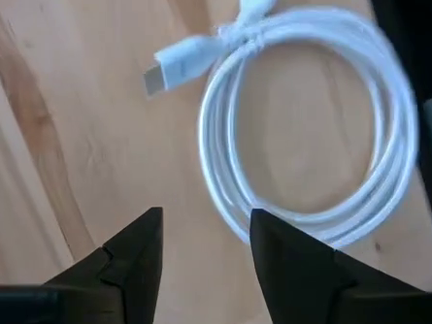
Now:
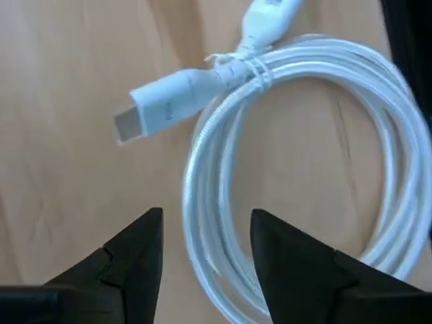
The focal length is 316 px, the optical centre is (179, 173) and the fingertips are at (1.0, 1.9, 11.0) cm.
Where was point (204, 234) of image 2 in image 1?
[218, 175]
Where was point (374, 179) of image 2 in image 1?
[365, 126]
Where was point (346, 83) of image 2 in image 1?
[330, 44]
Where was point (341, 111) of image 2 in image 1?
[330, 68]
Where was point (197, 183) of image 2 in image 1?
[208, 132]
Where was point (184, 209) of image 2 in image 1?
[201, 153]
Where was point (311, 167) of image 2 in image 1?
[305, 116]
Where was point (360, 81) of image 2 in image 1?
[343, 41]
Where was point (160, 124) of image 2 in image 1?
[177, 80]
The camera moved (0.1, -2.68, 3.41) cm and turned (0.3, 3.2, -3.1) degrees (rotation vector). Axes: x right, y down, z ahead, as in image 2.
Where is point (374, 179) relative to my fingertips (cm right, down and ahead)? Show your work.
Match in image 1: (365, 126)
Lens distortion: small
Without the rotation = (365, 126) rotated by (-0.3, -3.2, 3.1) degrees = (344, 138)
Shift in y = 138 − 179 = -41 px
Pixels from centre = 138 − 173 = -35 px
Depth = (focal length × move down − pixels from centre × move ahead) / shift = (316 × (-2.68) − (-35) × 3.41) / (-41) = (-846.88 − (-119.35)) / (-41) = -727.53 / (-41) = 17.7 cm
Right of the camera = (x − centre x) × depth / focal length = (374 − 179) × 17.7 / 316 = 10.9 cm
Down from the camera = (y − centre y) × depth / focal length = (179 − 173) × 17.7 / 316 = 0.3 cm
Offset = (right, down, depth) − fingertips = (10.9, 0.3, 17.7) − (1.0, 1.9, 11.0) = (9.9, -1.6, 6.7) cm
If I closed now, would that point be between the fingertips? no
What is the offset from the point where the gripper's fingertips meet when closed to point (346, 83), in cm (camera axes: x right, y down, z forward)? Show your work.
Match in image 1: (330, 44)
Lens distortion: small
Without the rotation = (330, 44) rotated by (-0.3, -3.2, 3.1) degrees = (315, 57)
Shift in x = 315 − 346 = -31 px
Pixels from centre = 315 − 179 = 136 px
Depth = (focal length × move right − pixels from centre × move ahead) / shift = (316 × 0.1 − 136 × 3.41) / (-31) = (31.6 − 463.76) / (-31) = -432.16 / (-31) = 13.9 cm
Right of the camera = (x − centre x) × depth / focal length = (346 − 179) × 13.9 / 316 = 7.3 cm
Down from the camera = (y − centre y) × depth / focal length = (83 − 173) × 13.9 / 316 = -4.0 cm
Offset = (right, down, depth) − fingertips = (7.3, -4.0, 13.9) − (1.0, 1.9, 11.0) = (6.3, -5.9, 2.9) cm
If I closed now, would that point be between the fingertips? no
